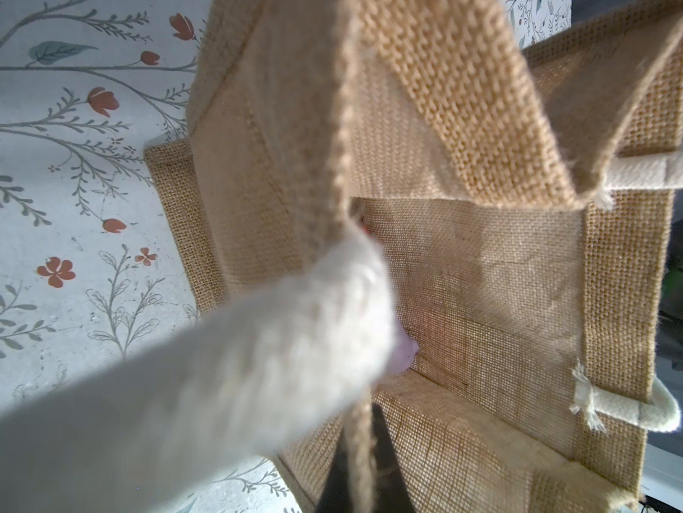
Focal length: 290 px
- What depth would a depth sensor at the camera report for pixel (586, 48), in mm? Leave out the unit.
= 105
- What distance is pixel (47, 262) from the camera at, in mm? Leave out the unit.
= 193
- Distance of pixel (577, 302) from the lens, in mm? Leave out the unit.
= 142
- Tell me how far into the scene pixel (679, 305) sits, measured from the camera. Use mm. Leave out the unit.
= 203
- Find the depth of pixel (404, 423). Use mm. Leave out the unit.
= 209
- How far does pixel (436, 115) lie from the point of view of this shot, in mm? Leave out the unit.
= 70
